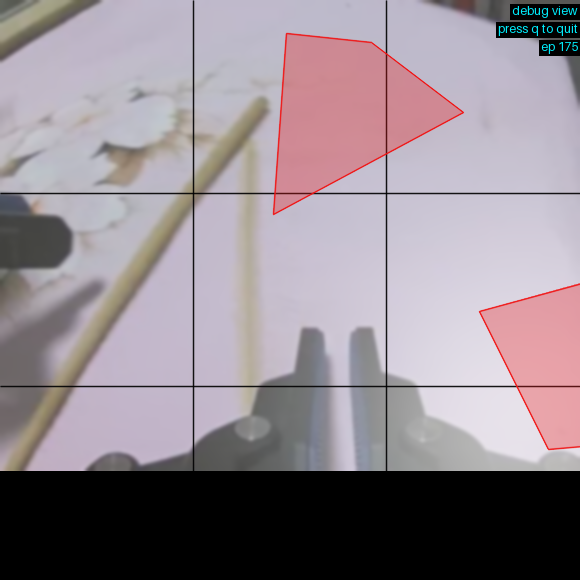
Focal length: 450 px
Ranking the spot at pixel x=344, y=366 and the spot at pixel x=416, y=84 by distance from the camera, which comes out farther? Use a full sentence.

Between the spot at pixel x=344, y=366 and the spot at pixel x=416, y=84, the greater distance from the camera belongs to the spot at pixel x=416, y=84.

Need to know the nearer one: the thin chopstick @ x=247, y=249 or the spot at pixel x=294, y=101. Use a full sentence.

Depth-wise, of the thin chopstick @ x=247, y=249 and the spot at pixel x=294, y=101, the nearer is the thin chopstick @ x=247, y=249.

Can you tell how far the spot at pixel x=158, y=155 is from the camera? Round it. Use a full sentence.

The camera sees the spot at pixel x=158, y=155 at a depth of 23 cm.

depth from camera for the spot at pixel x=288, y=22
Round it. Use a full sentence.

The spot at pixel x=288, y=22 appears at a camera distance of 34 cm.

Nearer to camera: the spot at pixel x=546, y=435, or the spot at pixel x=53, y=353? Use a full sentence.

Between the spot at pixel x=546, y=435 and the spot at pixel x=53, y=353, the lens is nearest to the spot at pixel x=546, y=435.

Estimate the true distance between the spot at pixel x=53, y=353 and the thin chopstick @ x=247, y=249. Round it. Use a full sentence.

The vector from the spot at pixel x=53, y=353 to the thin chopstick @ x=247, y=249 has a length of 9 cm.

